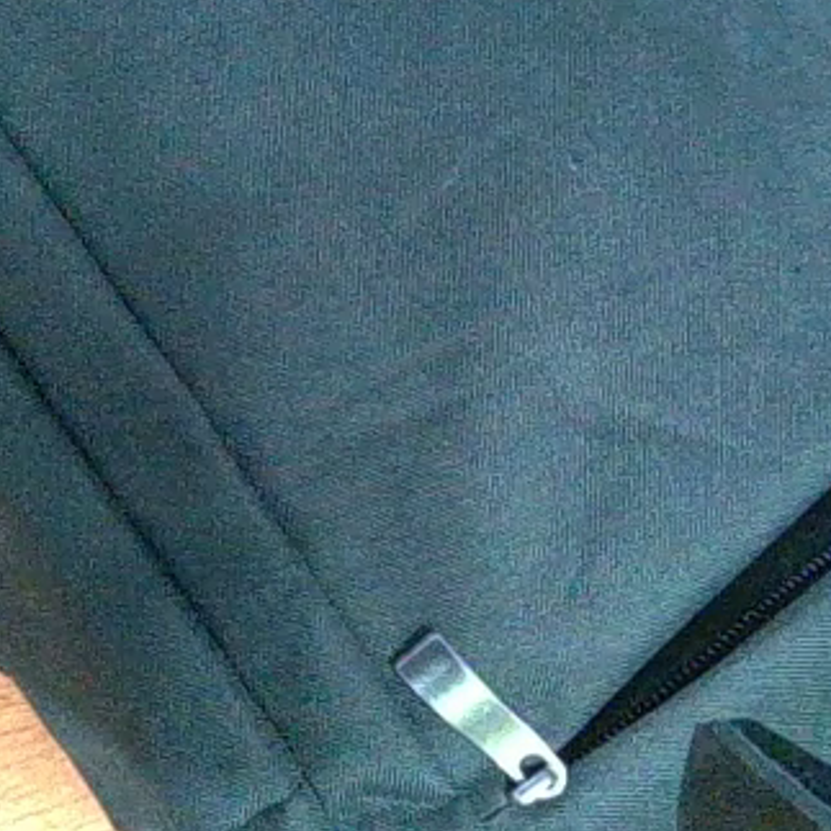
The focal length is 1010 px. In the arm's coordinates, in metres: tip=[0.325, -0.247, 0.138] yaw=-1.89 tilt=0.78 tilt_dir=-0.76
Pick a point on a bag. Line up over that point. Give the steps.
Bag: at (502, 181)
Spot straight below the gripper: (166, 754)
Offset right in the image ≈ 0.042 m
Offset up in the image ≈ 0.082 m
Image right, in the arm's axes = (cos(yaw), sin(yaw)) = (cos(-1.89), sin(-1.89)) = (-0.314, -0.949)
Image up, in the arm's axes = (-sin(yaw), cos(yaw)) = (0.949, -0.314)
Move = offset right × image right + offset up × image up = 0.042 × (-0.314, -0.949) + 0.082 × (0.949, -0.314) = (0.065, -0.066) m
Target = tip + move = (0.325, -0.247) + (0.065, -0.066) = (0.390, -0.313) m
Distance to move = √(0.065² + (-0.066)²) = 0.093 m
Lined up to begin with (within 0.02 m)? 0.093 ≥ 0.02, so no
